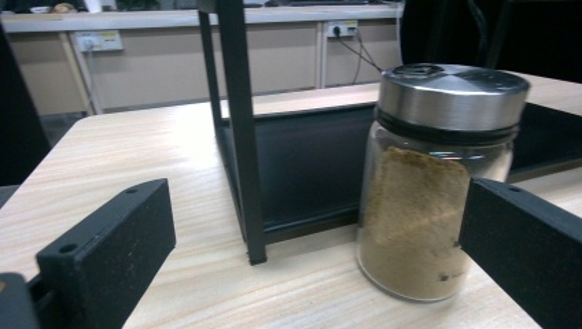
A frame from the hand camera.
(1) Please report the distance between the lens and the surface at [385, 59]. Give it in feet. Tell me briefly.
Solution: The camera sees the surface at [385, 59] at a depth of 5.5 ft.
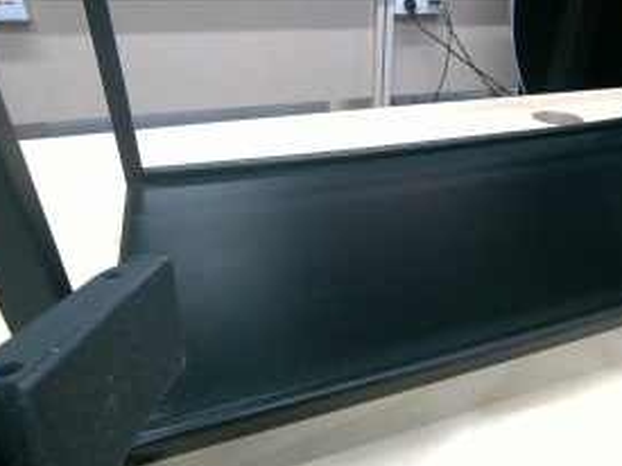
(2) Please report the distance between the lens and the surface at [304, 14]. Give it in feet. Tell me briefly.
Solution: The camera sees the surface at [304, 14] at a depth of 4.7 ft.
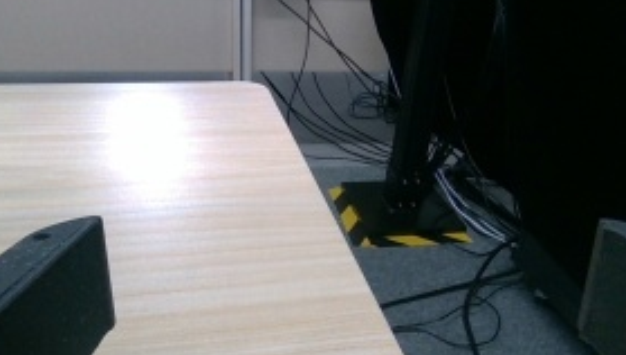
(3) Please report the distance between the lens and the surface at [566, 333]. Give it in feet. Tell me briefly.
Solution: The camera sees the surface at [566, 333] at a depth of 3.3 ft.
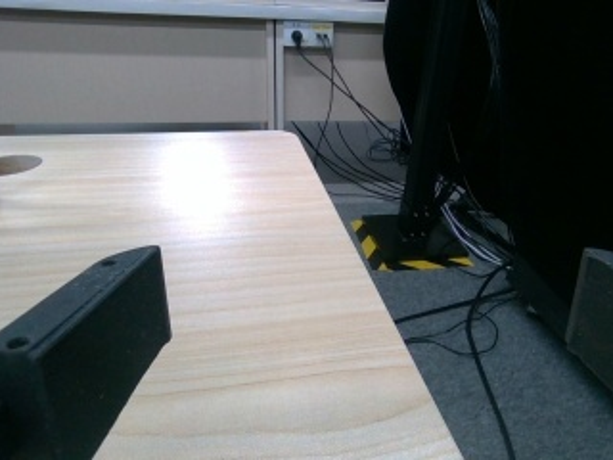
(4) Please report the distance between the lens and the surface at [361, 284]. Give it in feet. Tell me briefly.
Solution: The camera sees the surface at [361, 284] at a depth of 0.7 ft.
